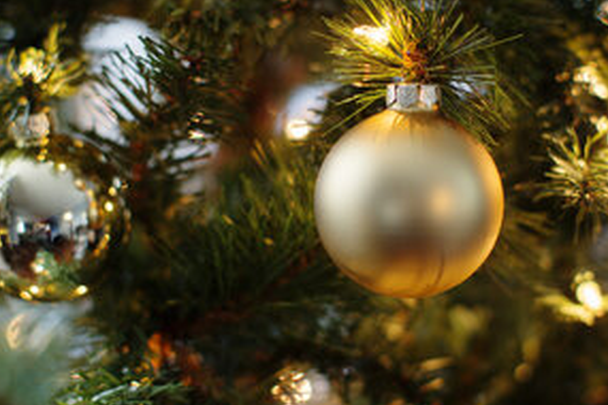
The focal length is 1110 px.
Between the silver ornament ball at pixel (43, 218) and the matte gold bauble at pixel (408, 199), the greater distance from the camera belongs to the silver ornament ball.
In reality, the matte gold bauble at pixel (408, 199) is 2 inches wide.
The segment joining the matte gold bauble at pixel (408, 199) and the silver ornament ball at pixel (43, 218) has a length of 6 inches.
